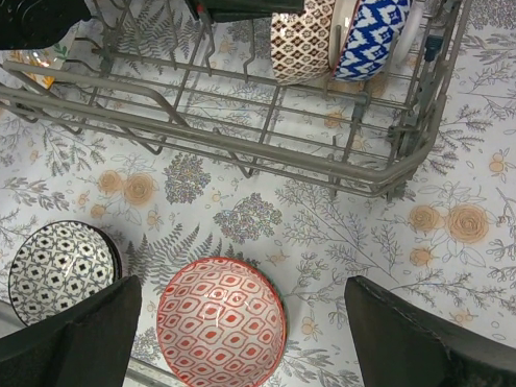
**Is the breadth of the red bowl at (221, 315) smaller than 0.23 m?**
Yep

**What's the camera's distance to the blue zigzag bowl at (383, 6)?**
Around 0.310 m

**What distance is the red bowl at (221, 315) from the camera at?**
Around 0.385 m

